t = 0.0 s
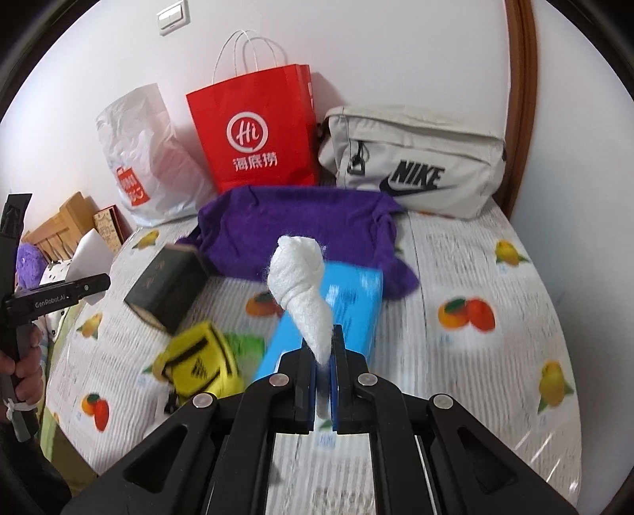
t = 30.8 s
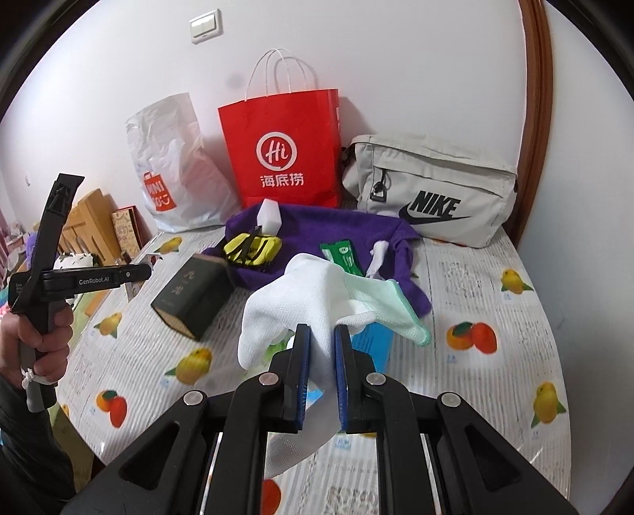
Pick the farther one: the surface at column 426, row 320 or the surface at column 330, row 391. The surface at column 426, row 320.
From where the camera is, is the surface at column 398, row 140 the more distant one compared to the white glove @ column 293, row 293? Yes.
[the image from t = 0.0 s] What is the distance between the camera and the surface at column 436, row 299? 0.291 m.
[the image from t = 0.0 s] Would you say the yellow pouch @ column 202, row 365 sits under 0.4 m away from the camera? Yes.
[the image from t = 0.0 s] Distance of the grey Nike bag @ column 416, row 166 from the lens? 0.366 m.
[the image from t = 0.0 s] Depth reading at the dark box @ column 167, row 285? 0.276 m.
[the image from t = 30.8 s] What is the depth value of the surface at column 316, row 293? 0.130 m.
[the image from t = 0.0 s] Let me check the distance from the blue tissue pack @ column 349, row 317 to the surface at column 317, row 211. 0.271 m.
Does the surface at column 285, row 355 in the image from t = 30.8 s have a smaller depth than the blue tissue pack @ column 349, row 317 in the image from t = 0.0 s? Yes.
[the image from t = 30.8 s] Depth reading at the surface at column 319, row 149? 0.434 m.
